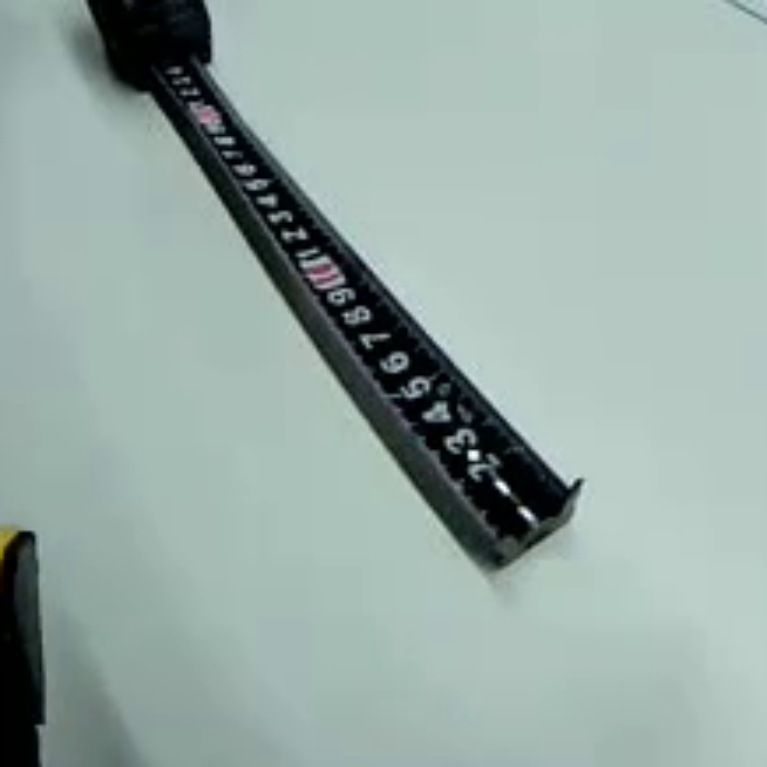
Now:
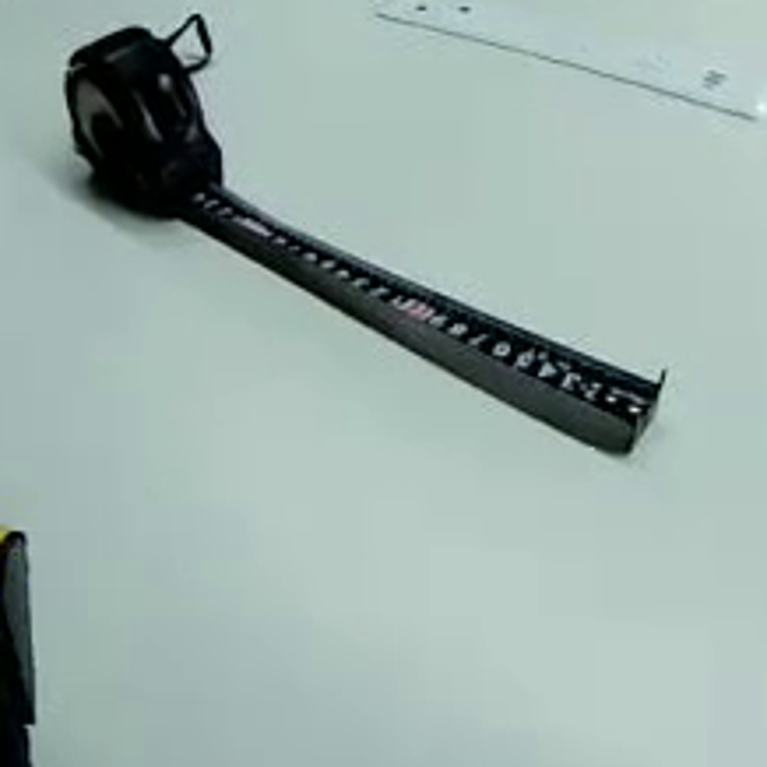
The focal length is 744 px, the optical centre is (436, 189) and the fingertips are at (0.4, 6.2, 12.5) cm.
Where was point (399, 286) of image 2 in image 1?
[321, 234]
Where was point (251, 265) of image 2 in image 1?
[192, 164]
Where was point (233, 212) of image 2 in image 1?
[199, 96]
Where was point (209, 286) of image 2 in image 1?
[137, 180]
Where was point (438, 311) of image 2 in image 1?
[347, 282]
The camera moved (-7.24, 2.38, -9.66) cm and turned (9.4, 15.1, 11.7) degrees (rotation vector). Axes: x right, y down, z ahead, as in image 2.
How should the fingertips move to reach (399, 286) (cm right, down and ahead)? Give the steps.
Same point in image 1: (321, 234)
Lens distortion: small
With the camera's turn undone = (321, 234) rotated by (-9.4, -15.1, -11.7) degrees = (128, 414)
Parallax in x = 128 - 399 = -271 px
Pixels from centre = 128 - 436 = -308 px
Depth = (focal length × move right - pixels from centre × move ahead) / parallax = (744 × (-7.24) - (-308) × (-9.66)) / (-271) = (-5386.56 - 2975.28) / (-271) = -8361.84 / (-271) = 30.9 cm
Right of the camera = (x - centre x) × depth / focal length = (399 - 436) × 30.9 / 744 = -1.5 cm
Down from the camera = (y - centre y) × depth / focal length = (286 - 189) × 30.9 / 744 = 4.0 cm
Offset = (right, down, depth) - fingertips = (-1.5, 4.0, 30.9) - (0.4, 6.2, 12.5) = (-1.9, -2.2, 18.4) cm
Is that point where the fingertips would close? no
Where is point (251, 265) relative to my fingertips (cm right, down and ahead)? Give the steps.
Same point in image 1: (192, 164)
Lens distortion: small
With the camera's turn undone = (192, 164) rotated by (-9.4, -15.1, -11.7) degrees = (-43, 372)
Parallax in x = -43 - 251 = -294 px
Pixels from centre = -43 - 436 = -479 px
Depth = (focal length × move right - pixels from centre × move ahead) / parallax = (744 × (-7.24) - (-479) × (-9.66)) / (-294) = (-5386.56 - 4627.14) / (-294) = -10013.7 / (-294) = 34.1 cm
Right of the camera ≈ -8.7 cm
Down from the camera ≈ 3.6 cm
Offset = (right, down, depth) - fingertips = (-8.7, 3.6, 34.1) - (0.4, 6.2, 12.5) = (-9.1, -2.6, 21.6) cm
Is that point where the fingertips would close? no
